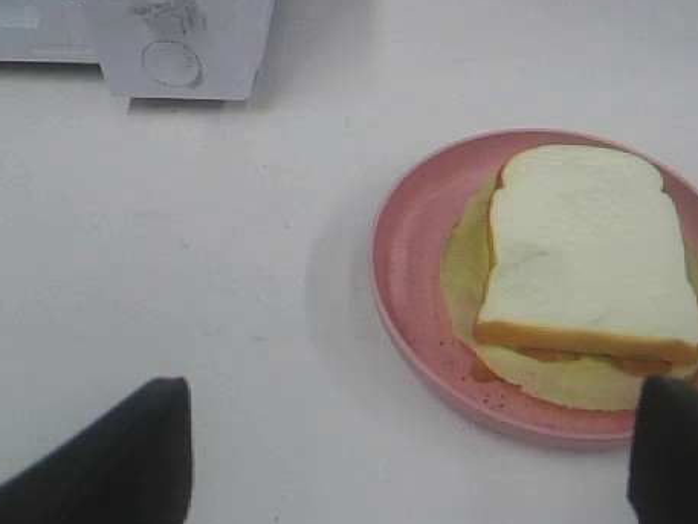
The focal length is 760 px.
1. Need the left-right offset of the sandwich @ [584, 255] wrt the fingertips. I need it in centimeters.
Best guess: 9.2 centimeters to the right.
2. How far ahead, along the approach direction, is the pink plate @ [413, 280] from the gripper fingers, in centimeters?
29.5 centimeters in the pointing direction.
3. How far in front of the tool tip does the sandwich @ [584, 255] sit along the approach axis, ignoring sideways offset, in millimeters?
That'd be 259 millimeters.
